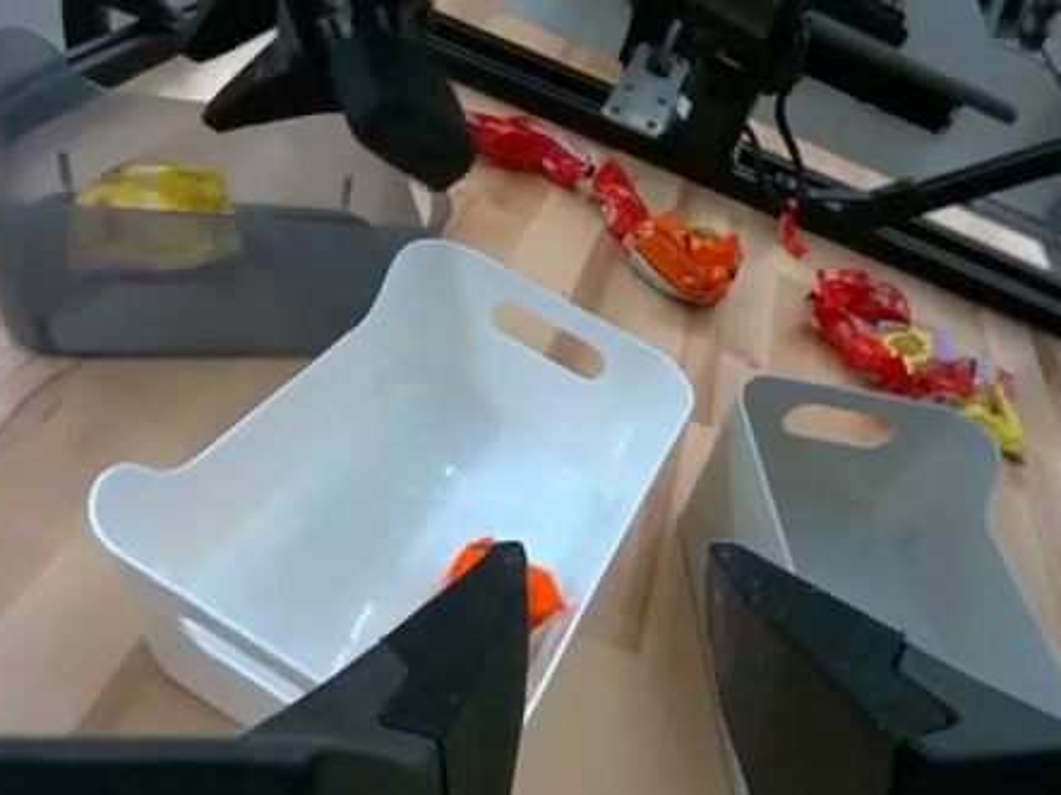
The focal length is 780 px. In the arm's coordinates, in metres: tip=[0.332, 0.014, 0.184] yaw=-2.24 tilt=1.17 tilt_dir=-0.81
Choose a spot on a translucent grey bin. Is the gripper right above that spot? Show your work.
Translucent grey bin: pixel (39, 265)
Going straight down, the gripper lands: below the picture
Offset right in the picture: about -0.178 m
Offset up in the picture: about 0.196 m
Picture right, in the arm's axes = (cos(yaw), sin(yaw)) = (cos(-2.24), sin(-2.24)) = (-0.620, -0.784)
Picture up, in the arm's axes = (-sin(yaw), cos(yaw)) = (0.784, -0.620)
Move = offset right * picture right + offset up * picture up = -0.178 * (-0.620, -0.784) + 0.196 * (0.784, -0.620) = (0.264, 0.018) m
Goal = tip + move = (0.332, 0.014) + (0.264, 0.018) = (0.596, 0.032) m
Distance to move = sqrt(0.264^2 + 0.018^2) = 0.265 m
Lined up (within 0.02 m)? 0.265 >= 0.02, so no
